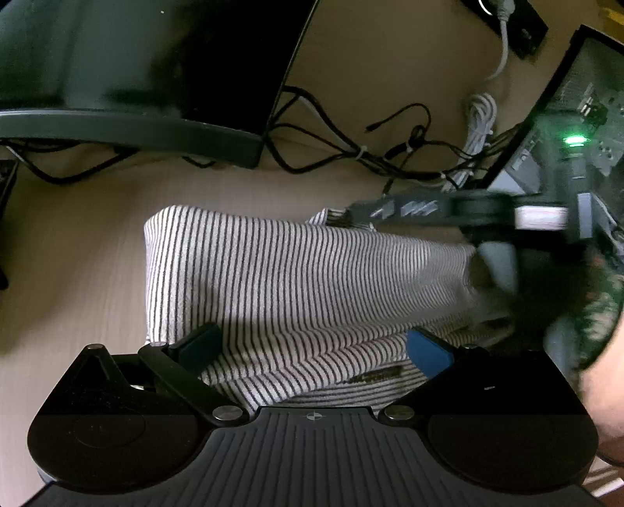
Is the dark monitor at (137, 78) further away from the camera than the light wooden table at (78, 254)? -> No.
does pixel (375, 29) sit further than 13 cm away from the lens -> Yes.
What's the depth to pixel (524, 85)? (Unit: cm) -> Around 32.0 cm.
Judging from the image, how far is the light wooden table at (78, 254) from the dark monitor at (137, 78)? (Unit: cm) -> Around 12.6 cm.
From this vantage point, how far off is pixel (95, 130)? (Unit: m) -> Around 0.103 m.
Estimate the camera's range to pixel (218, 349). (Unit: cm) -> Around 12.7 cm.
